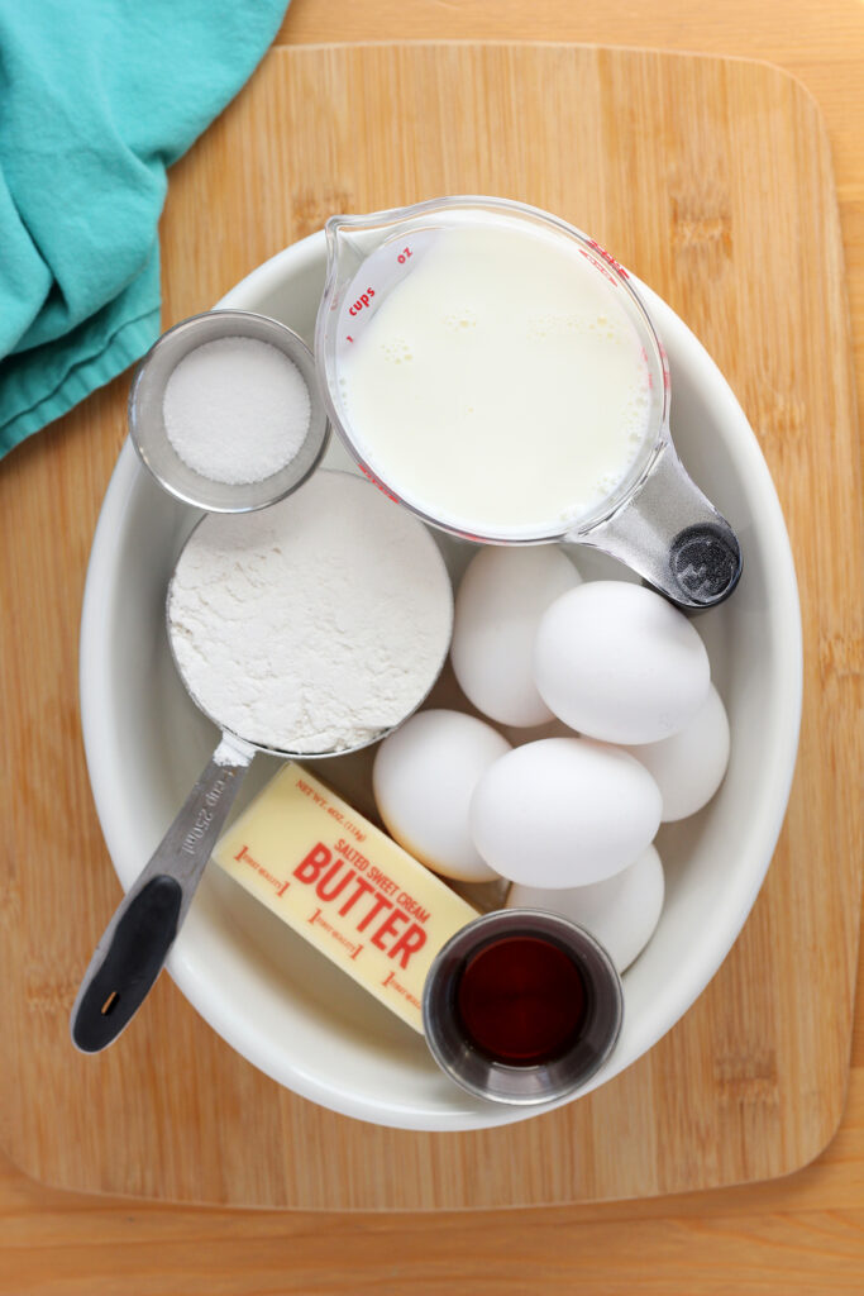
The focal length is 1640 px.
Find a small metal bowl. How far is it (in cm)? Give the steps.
Location: (157, 430)
Opposite edges: (199, 317), (239, 510)
Size in the image = sqrt((239 - 199)^2 + (510 - 317)^2) = 197 px
Physical size: about 6.0 cm
Distance from the camera = focal length * physical size / size in the image = 1640 * 6.0 / 197 = 49.9 cm
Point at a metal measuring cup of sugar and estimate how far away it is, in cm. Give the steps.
Location: (222, 781)
Opposite edges: (74, 1042), (396, 509)
Size in the image = sqrt((396 - 74)^2 + (1042 - 509)^2) = 623 px
Physical size: about 18.0 cm
Distance from the camera = focal length * physical size / size in the image = 1640 * 18.0 / 623 = 47.4 cm
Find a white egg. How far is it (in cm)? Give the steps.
Location: (563, 813)
Opposite edges: (471, 823), (659, 801)
Size in the image = sqrt((659 - 471)^2 + (823 - 801)^2) = 189 px
Physical size: about 5.5 cm
Distance from the camera = focal length * physical size / size in the image = 1640 * 5.5 / 189 = 47.7 cm
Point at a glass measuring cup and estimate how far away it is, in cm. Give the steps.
Location: (645, 484)
Opposite edges: (330, 219), (731, 589)
Size in the image = sqrt((731 - 330)^2 + (589 - 219)^2) = 546 px
Physical size: about 16.1 cm
Distance from the camera = focal length * physical size / size in the image = 1640 * 16.1 / 546 = 48.4 cm
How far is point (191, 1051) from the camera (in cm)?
52.9
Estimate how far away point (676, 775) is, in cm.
49.9
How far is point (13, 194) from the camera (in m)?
0.501
